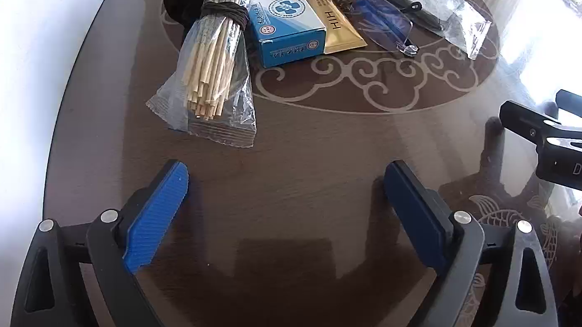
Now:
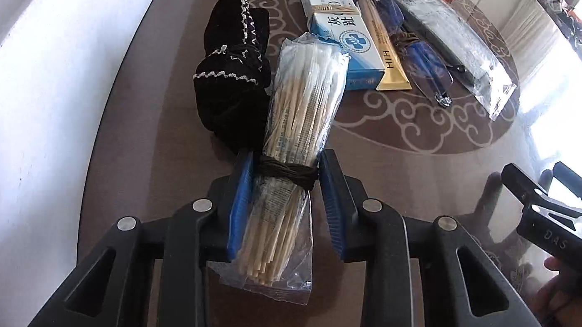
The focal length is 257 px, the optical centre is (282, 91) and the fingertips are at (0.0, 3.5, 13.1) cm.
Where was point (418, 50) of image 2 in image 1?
[368, 4]
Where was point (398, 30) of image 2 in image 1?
out of view
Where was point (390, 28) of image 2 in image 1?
out of view
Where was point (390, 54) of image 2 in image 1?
[335, 14]
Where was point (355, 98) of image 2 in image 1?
[301, 68]
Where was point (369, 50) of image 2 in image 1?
[304, 13]
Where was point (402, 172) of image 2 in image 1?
[374, 138]
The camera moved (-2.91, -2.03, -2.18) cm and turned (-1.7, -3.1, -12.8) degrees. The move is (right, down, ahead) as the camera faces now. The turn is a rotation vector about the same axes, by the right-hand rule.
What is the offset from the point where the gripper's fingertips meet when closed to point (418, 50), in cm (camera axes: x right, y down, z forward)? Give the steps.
In image 1: (368, 4)
Lens distortion: noticeable, but triangulation still works here
Without the rotation = (368, 4) rotated by (1.7, 3.1, 12.8) degrees = (403, 17)
Disparity in y = 17 - 50 = -33 px
Pixels from centre = 17 - 91 = -74 px
Depth = (focal length * move down - pixels from centre * move ahead) / disparity = (257 * (-2.03) - (-74) * (-2.18)) / (-33) = (-521.71 - 161.32) / (-33) = -683.03 / (-33) = 20.7 cm
Right of the camera ~ 12.3 cm
Down from the camera ~ -3.8 cm
Offset = (right, down, depth) - fingertips = (12.3, -3.8, 20.7) - (0.0, 3.5, 13.1) = (12.3, -7.3, 7.6) cm
Between the fingers? no
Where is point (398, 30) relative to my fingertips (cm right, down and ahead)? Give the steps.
In image 1: out of view, so can't triangulate
Estimated depth ~ 21.6 cm
Right of the camera ~ 10.7 cm
Down from the camera ~ -5.7 cm
Offset = (right, down, depth) - fingertips = (10.7, -5.7, 21.6) - (0.0, 3.5, 13.1) = (10.7, -9.2, 8.5) cm
Between the fingers? no
